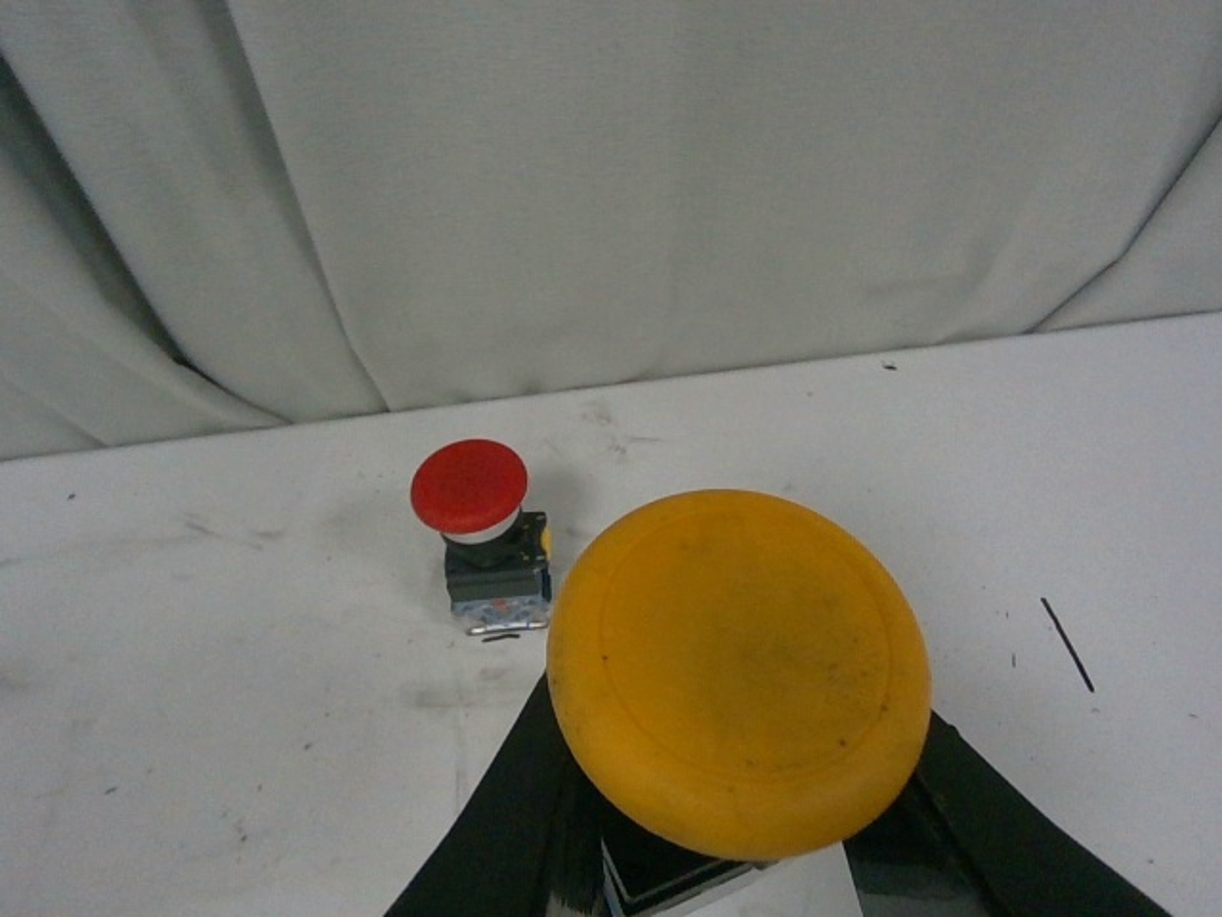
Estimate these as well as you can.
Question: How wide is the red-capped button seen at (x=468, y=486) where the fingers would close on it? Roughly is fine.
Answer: Approx. 0.04 meters.

